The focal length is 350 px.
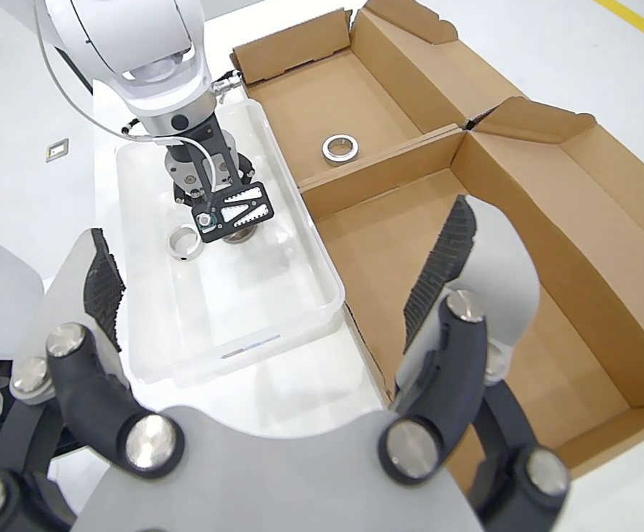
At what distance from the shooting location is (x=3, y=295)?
0.405 meters

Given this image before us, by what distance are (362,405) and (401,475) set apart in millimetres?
318

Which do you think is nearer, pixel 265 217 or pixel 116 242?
pixel 265 217

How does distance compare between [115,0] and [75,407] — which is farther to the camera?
[115,0]

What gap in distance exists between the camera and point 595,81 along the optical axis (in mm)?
1359

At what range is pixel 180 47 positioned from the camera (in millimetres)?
238

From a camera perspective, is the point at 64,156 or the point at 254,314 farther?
the point at 64,156

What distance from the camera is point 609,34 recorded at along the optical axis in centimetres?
144.7

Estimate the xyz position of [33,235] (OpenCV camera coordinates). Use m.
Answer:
(-1.178, -0.109, 1.280)

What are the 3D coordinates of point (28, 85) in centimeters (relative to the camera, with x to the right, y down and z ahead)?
(-176.1, -105.4, 172.4)

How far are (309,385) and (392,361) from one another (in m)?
0.088

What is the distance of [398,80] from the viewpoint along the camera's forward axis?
49.5 cm

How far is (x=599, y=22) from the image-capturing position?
148.2 cm

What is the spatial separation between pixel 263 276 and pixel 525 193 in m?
0.301

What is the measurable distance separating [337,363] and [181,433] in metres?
0.328

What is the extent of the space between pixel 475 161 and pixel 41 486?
0.447 metres

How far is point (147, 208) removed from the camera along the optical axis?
1.487 feet

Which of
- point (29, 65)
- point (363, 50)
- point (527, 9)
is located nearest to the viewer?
point (363, 50)

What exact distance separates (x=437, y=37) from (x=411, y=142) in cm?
41.2

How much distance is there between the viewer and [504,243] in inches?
3.42

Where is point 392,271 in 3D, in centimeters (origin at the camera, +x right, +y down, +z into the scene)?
(7.6, 0.5, 40.9)

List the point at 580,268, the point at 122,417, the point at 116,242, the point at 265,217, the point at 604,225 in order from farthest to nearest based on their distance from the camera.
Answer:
the point at 116,242 → the point at 604,225 → the point at 580,268 → the point at 265,217 → the point at 122,417

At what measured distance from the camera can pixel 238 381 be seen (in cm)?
38.2
